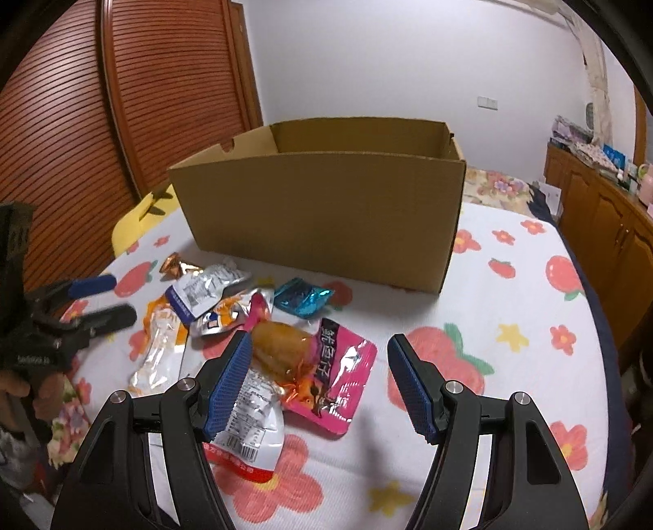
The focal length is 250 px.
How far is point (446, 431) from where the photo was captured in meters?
0.056

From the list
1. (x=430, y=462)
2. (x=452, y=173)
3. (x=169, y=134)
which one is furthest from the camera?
(x=169, y=134)

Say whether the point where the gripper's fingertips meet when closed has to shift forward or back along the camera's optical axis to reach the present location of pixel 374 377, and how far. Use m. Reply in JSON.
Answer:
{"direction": "forward", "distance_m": 0.031}

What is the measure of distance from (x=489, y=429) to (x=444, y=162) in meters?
0.145

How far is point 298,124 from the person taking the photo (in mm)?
374

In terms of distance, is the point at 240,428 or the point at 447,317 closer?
the point at 240,428

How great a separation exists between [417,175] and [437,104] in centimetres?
196.2

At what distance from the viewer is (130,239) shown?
572 millimetres

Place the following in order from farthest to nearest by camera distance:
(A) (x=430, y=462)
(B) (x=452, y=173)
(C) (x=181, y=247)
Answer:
(C) (x=181, y=247) → (B) (x=452, y=173) → (A) (x=430, y=462)

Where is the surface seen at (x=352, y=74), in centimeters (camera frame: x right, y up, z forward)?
(25.6, 153.4, 151.4)

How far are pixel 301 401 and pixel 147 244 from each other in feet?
1.264

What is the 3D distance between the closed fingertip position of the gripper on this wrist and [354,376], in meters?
0.049

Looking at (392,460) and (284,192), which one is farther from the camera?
(284,192)

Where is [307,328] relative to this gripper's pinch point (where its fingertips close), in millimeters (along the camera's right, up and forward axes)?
(-11, -11, 71)

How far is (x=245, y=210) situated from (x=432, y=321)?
0.645 ft

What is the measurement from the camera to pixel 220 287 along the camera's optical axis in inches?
9.14

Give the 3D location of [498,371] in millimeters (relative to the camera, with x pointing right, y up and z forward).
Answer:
(132, -75, 141)

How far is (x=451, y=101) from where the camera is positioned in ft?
4.560

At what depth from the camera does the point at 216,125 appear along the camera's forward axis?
93.9 cm

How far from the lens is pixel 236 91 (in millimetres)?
982

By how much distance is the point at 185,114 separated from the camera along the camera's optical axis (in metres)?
0.766

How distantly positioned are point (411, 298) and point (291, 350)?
11.8cm

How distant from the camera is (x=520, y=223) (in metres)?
0.281

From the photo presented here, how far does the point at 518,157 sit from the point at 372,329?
7.301ft

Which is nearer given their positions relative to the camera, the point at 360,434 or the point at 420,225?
the point at 360,434

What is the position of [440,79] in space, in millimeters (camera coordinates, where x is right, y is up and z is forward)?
(899, 1423, 1307)

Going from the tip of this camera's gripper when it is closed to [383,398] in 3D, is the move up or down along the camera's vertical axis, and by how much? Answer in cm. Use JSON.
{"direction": "down", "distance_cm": 4.8}
